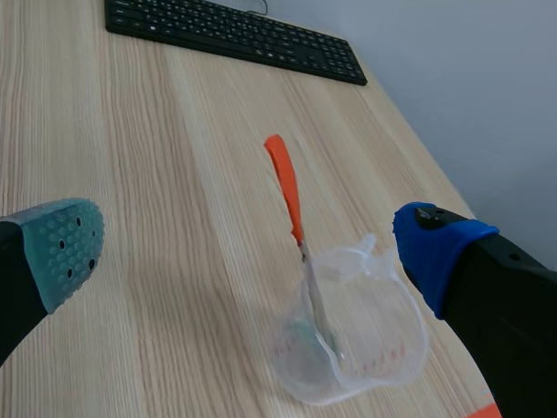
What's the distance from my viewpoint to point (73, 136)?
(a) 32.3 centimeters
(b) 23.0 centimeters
a

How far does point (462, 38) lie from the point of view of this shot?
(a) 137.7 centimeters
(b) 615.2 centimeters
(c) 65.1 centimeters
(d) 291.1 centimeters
c

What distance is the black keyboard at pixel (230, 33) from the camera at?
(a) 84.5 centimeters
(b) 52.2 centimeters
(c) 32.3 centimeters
b

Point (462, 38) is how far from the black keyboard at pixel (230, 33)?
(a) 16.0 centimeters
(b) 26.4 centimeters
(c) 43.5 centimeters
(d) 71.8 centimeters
c

